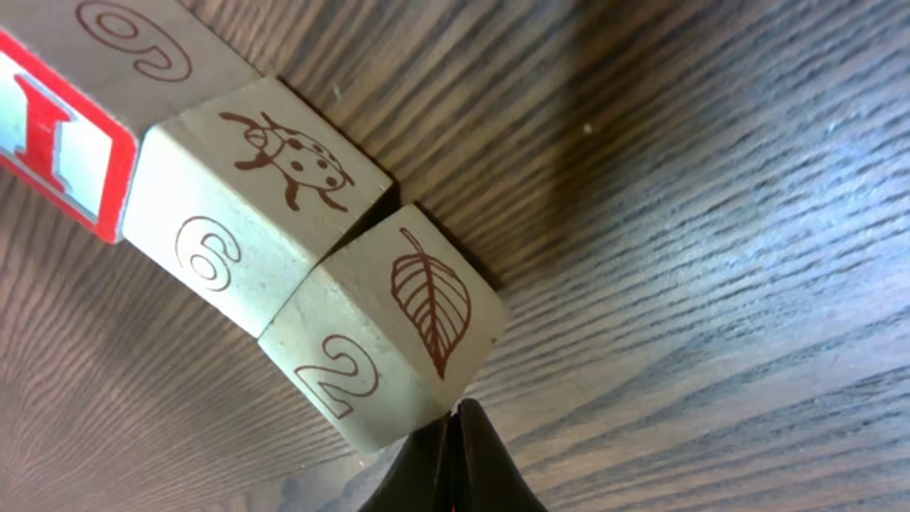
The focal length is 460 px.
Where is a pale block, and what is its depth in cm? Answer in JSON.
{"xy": [380, 336], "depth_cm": 7.4}
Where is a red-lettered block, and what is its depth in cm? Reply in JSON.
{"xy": [111, 63], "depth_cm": 7.1}
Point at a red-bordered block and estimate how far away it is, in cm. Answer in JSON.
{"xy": [67, 147], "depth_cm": 7.3}
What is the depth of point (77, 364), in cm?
19.8
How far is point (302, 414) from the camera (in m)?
0.157
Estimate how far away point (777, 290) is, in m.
0.079
